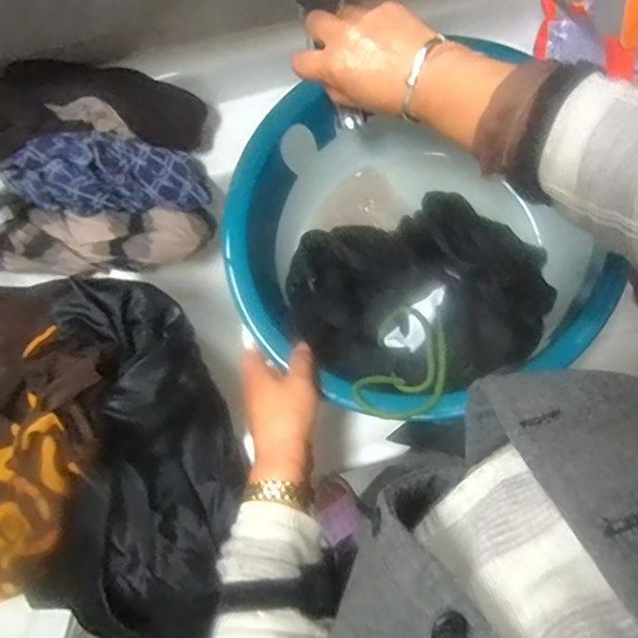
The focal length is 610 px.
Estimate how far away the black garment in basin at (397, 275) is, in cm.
60.0
